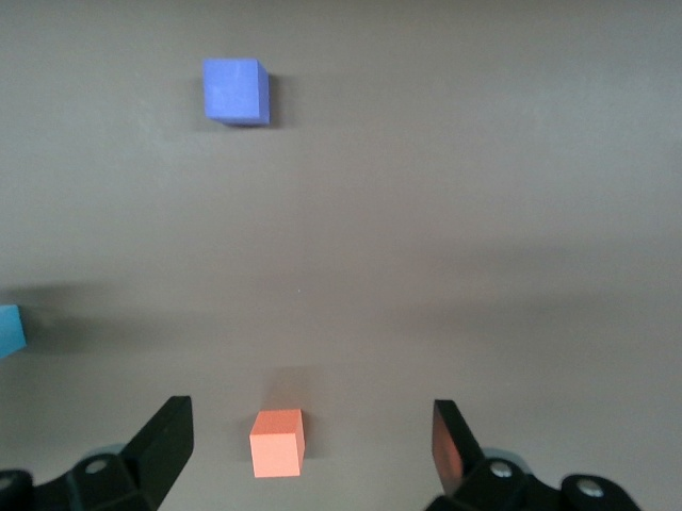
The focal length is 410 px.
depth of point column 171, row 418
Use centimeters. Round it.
About 13 centimeters from the camera.

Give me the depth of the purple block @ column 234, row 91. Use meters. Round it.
It's roughly 0.44 meters from the lens.

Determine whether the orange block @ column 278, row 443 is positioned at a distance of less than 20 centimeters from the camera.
no

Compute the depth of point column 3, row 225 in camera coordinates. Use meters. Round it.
I'd estimate 0.53 meters.

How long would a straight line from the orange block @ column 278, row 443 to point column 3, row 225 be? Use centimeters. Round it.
I'd say 46 centimeters.

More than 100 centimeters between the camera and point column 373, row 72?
no

